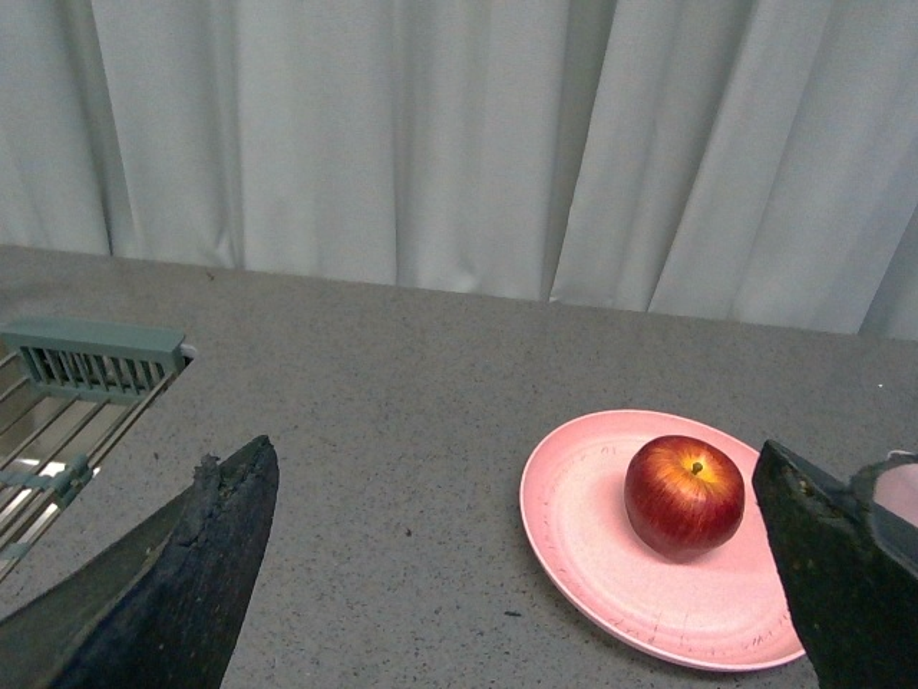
Find the distance between the apple near x=683, y=487 and the camera.
Options: 70.3 centimeters | 38.0 centimeters
38.0 centimeters

How much is the width of the apple near x=683, y=487?
Options: 3.7 centimeters | 1.7 centimeters | 8.2 centimeters
8.2 centimeters

